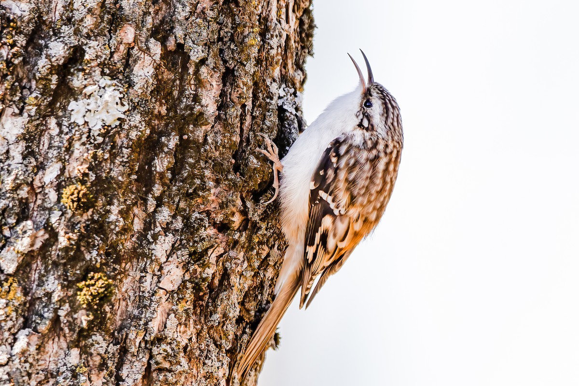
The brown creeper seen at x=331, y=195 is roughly 4.7 cm across.
